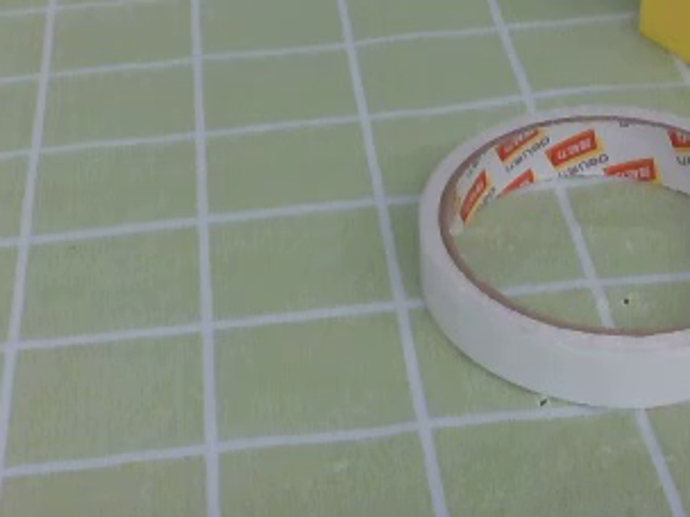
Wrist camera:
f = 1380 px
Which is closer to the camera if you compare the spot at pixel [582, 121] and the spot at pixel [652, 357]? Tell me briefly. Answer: Closer: the spot at pixel [652, 357]
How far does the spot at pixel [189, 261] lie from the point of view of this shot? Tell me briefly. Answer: Around 37.7 cm.
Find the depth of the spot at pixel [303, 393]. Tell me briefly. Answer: It's roughly 33.7 cm from the lens.
